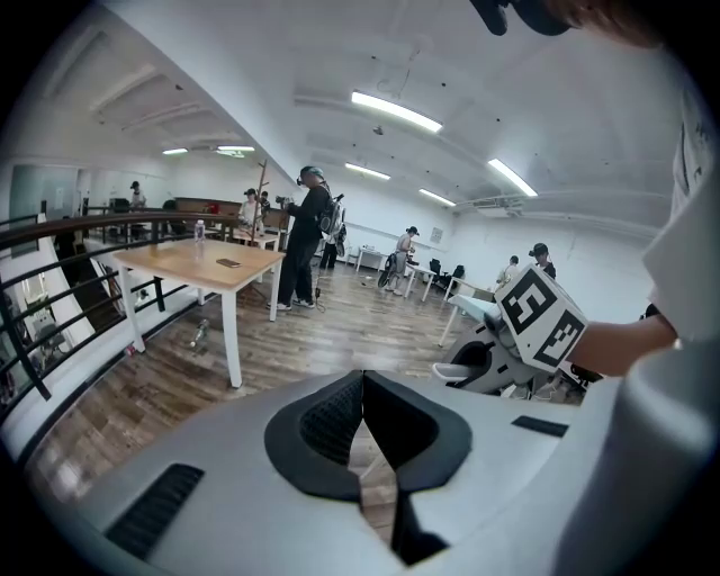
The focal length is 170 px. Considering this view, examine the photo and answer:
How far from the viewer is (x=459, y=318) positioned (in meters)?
3.567

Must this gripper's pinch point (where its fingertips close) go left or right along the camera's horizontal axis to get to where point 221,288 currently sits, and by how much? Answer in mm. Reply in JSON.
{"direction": "left", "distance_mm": 664}

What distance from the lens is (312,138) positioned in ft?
11.557

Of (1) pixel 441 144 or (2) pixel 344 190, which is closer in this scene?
(1) pixel 441 144

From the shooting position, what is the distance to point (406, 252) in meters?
3.727

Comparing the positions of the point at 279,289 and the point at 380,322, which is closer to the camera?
the point at 279,289

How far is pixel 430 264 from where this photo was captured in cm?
600.7

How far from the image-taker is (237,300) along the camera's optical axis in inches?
73.82

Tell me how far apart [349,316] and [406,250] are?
2.191 meters

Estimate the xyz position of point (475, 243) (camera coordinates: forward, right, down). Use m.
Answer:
(4.892, 3.745, -1.448)

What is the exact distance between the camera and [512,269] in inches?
132.62

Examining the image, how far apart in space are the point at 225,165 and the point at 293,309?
5877 millimetres

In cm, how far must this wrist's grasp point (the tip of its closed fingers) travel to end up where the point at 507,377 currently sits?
15.3

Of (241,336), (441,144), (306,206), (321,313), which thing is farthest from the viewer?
(441,144)

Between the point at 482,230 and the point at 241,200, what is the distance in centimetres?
782.5

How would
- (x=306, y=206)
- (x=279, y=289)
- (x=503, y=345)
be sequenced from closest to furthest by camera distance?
1. (x=503, y=345)
2. (x=306, y=206)
3. (x=279, y=289)

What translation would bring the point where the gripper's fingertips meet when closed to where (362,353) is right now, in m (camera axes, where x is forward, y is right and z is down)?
(1.549, 0.007, 0.623)

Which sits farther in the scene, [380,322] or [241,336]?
[380,322]

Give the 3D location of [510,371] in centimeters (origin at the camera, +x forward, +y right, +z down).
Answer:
(13.3, 15.6, 8.9)

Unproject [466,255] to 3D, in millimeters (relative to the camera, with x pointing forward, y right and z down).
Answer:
(5175, 3550, -1070)

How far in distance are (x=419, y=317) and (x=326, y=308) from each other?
1.687 metres

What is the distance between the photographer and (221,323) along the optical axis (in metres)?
1.395

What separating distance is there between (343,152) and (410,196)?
265.6 centimetres

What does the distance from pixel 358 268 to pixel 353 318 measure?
313.6 cm

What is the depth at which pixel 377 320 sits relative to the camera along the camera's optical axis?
249.5 cm

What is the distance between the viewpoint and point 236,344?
830mm

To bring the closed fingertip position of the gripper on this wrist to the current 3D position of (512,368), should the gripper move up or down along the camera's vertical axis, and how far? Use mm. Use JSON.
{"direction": "down", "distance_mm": 31}
